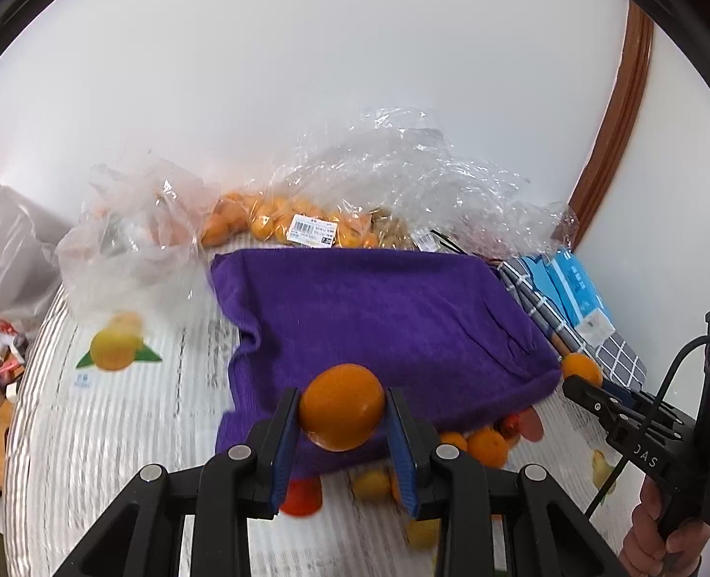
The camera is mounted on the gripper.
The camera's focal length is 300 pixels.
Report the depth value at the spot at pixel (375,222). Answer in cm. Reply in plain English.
The camera is 41.1 centimetres from the spot at pixel (375,222).

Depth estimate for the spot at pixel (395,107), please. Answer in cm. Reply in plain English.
Roughly 38.8 centimetres.

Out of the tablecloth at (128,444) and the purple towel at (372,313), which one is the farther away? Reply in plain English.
The purple towel is the farther one.

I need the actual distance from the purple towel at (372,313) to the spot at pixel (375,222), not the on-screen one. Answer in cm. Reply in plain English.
15.3 centimetres

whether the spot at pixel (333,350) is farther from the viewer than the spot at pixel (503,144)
No

